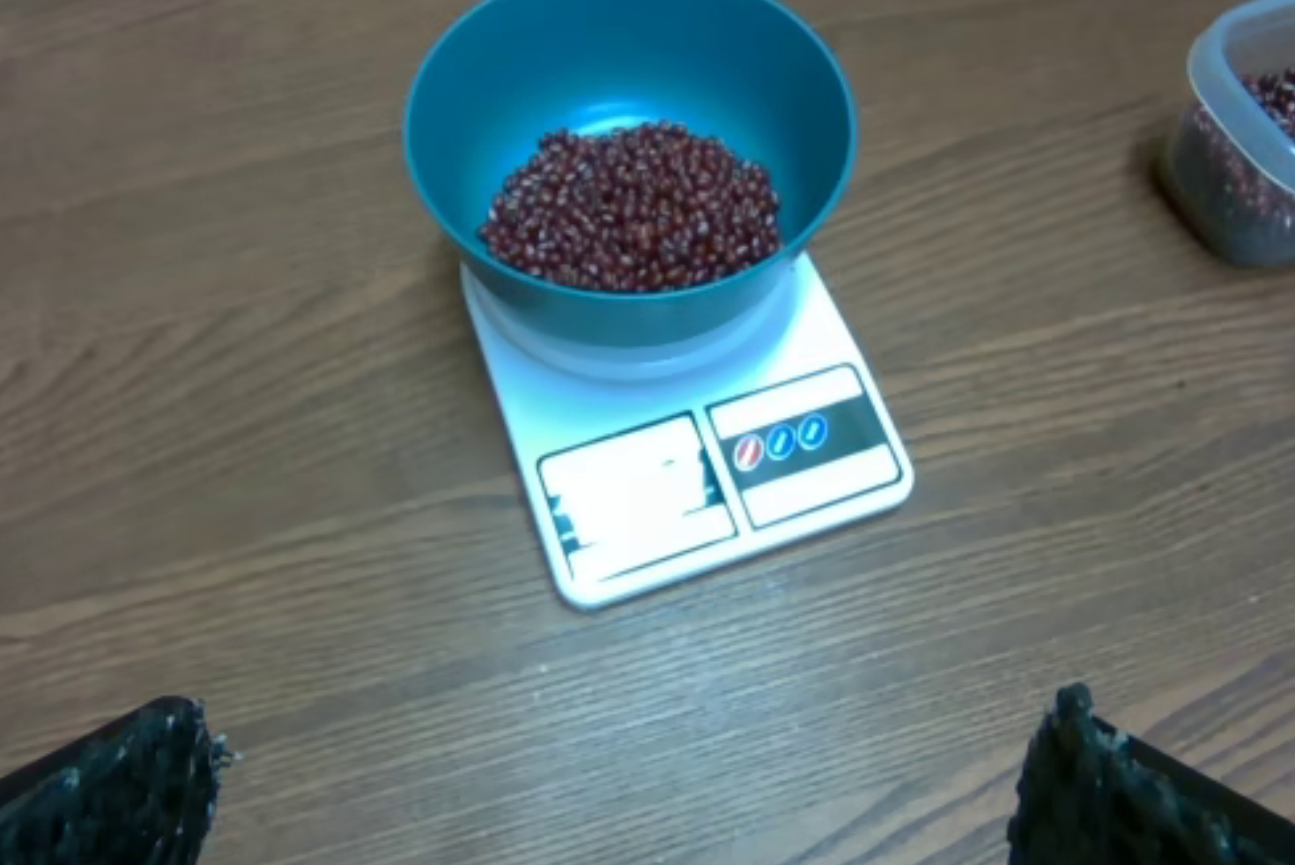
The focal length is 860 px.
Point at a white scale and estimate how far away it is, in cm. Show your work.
Pixel: (709, 445)
Opposite edges: (514, 444), (848, 333)
Span in pixels = √((848 - 514)² + (444 - 333)²) = 352 px
True span ≈ 15.1 cm
Depth = focal length × true span / span in pixels = 860 × 15.1 / 352 = 36.9 cm
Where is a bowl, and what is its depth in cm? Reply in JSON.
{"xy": [603, 48], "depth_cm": 37.6}
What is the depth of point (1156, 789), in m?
0.08
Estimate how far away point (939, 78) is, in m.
0.47
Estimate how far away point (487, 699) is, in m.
0.33
